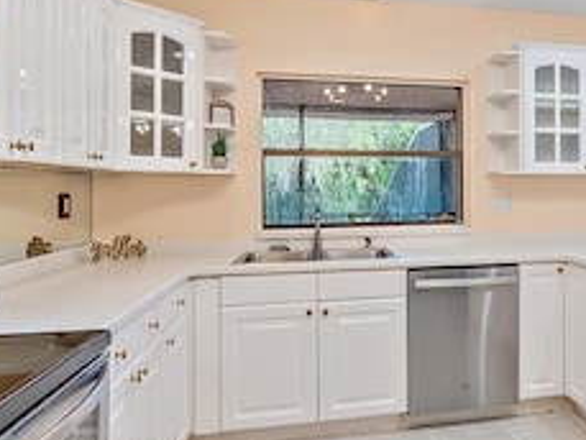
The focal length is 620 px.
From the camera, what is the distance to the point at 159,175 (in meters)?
3.76

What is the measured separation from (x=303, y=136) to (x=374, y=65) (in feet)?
2.01

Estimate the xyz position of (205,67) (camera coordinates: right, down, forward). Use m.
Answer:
(-0.41, -0.85, 3.66)

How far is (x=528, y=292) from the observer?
310 centimetres

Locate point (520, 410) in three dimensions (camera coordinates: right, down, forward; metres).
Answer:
(1.24, 1.03, 3.20)

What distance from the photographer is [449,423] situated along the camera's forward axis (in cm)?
318

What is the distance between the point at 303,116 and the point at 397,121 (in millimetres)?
577

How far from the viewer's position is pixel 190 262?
135 inches

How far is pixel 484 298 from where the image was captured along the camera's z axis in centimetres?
307

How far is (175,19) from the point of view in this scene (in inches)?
131

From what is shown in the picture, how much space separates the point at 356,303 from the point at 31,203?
1460 mm

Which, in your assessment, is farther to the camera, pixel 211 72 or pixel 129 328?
pixel 211 72

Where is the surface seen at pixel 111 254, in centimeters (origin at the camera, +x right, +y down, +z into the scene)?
(-85, 16, 363)

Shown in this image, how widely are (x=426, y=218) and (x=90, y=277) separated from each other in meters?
1.88

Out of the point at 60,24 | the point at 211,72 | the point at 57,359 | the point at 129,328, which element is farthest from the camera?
the point at 211,72

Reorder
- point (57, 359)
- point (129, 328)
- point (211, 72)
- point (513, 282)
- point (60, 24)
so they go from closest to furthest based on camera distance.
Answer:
point (57, 359)
point (129, 328)
point (60, 24)
point (513, 282)
point (211, 72)

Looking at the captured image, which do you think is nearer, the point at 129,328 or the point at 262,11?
the point at 129,328

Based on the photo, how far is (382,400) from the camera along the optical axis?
10.2ft

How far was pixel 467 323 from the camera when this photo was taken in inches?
121

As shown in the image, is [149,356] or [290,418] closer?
[149,356]

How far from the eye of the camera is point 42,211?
3176 mm

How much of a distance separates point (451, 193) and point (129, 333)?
7.48 ft

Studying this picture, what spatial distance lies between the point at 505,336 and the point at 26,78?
233 centimetres
